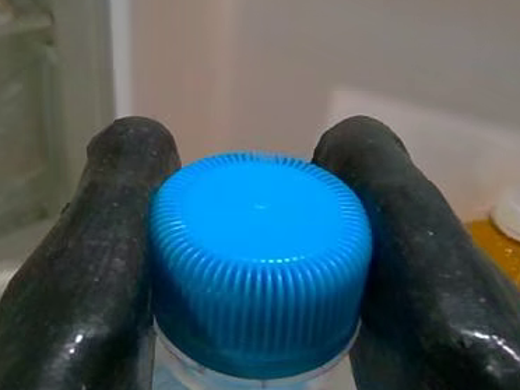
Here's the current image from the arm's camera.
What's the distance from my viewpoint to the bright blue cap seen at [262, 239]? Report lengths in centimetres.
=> Approx. 6.8 cm.
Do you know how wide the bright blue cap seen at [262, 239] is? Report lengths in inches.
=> Approx. 1.0 in.
